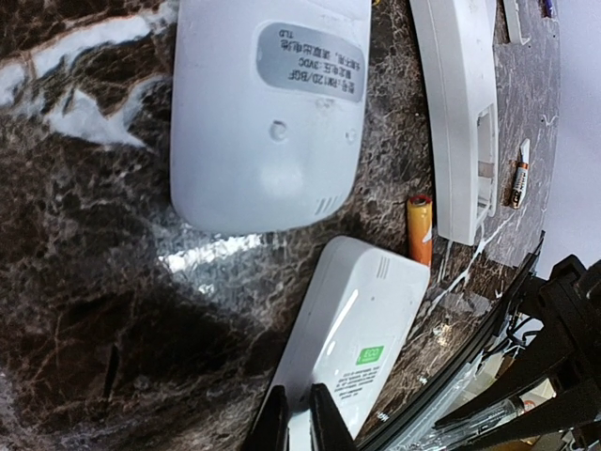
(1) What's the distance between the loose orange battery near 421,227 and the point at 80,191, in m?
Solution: about 0.116m
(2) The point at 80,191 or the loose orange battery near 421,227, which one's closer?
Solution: the point at 80,191
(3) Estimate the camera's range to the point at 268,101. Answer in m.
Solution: about 0.051m
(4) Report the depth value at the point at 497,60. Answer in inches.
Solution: about 6.3in
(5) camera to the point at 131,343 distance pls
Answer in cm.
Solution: about 6.8cm
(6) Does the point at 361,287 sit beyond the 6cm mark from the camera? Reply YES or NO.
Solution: YES
